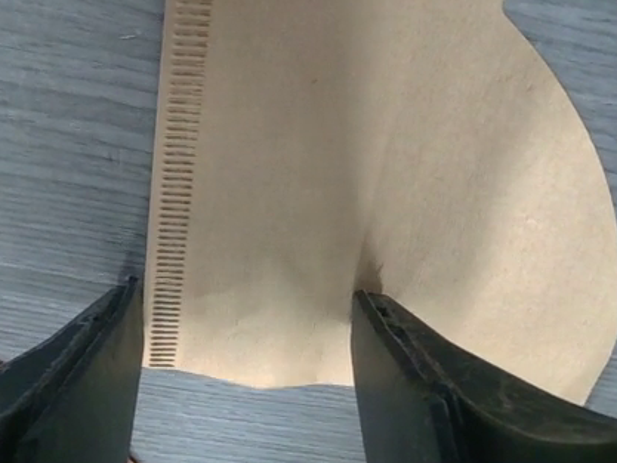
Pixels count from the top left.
dist the point at 96,237 to the coffee filter located at 376,166 in millimetres?
Answer: 62 millimeters
Let me know the depth of the coffee filter located at 376,166. (Unit: millimetres)
Answer: 130 millimeters
how far the point at 361,88 from the point at 83,391
(Unit: millimetres)
Answer: 72 millimeters
How far is the point at 196,113 located from the point at 450,292 in millimetres?
Answer: 72 millimeters
Between the point at 123,157 and the point at 450,292, which is further from where the shot was taken?
Answer: The point at 450,292
